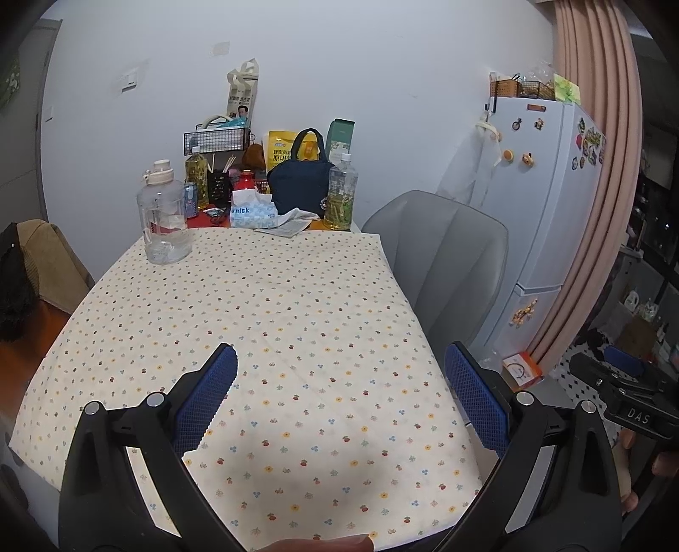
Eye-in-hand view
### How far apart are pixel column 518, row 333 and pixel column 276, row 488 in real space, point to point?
~1.376 m

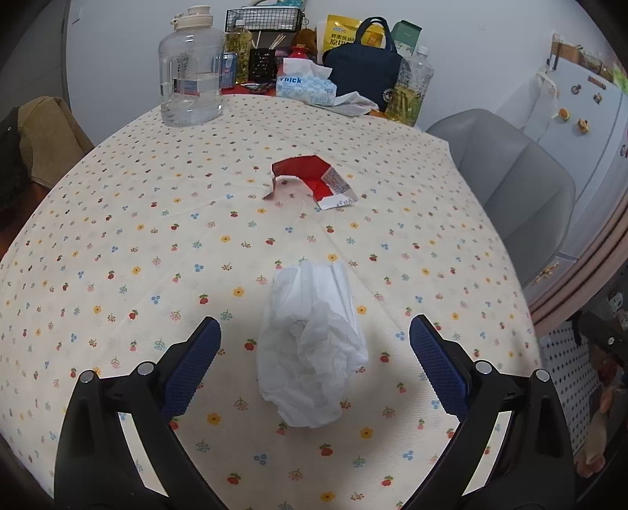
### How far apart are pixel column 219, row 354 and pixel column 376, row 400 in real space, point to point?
~0.101 m

